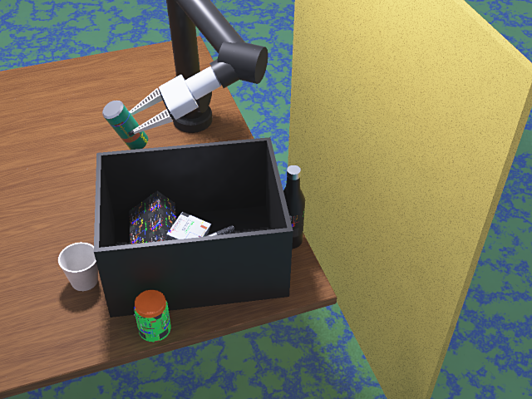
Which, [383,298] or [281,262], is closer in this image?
[281,262]

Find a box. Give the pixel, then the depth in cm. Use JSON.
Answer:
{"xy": [188, 228], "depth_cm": 157.9}

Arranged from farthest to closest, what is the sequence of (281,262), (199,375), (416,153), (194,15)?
1. (199,375)
2. (416,153)
3. (194,15)
4. (281,262)

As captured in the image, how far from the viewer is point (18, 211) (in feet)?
5.777

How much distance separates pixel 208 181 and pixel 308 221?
118.7 centimetres

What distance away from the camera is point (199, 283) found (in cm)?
149.9

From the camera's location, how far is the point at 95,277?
1.574 m

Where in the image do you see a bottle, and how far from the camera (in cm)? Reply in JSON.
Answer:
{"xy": [295, 204], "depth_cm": 157.9}

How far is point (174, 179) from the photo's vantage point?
5.479ft

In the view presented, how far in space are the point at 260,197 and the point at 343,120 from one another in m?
0.585

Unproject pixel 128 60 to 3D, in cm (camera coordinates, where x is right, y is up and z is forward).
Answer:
(-44.1, 44.7, 224.1)

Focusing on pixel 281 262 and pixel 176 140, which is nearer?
pixel 281 262

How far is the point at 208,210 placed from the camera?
1761mm

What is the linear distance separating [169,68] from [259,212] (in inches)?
27.41

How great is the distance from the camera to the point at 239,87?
3.706 m

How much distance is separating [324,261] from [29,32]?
240.7 centimetres

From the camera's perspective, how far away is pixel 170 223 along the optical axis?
163.1cm

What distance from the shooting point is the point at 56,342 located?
148.9 cm

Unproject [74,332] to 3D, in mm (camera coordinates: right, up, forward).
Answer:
(-413, -288, 1506)
